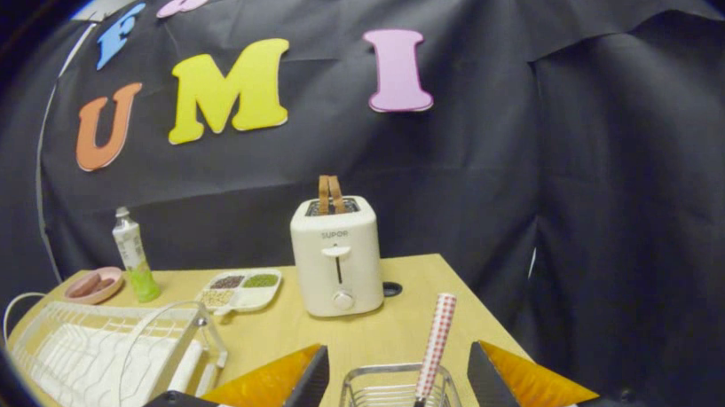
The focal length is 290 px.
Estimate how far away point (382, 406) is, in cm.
24.8
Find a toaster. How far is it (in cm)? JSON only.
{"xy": [334, 238], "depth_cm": 37.8}
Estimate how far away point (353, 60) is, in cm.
61.8
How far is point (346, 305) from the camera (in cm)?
41.2
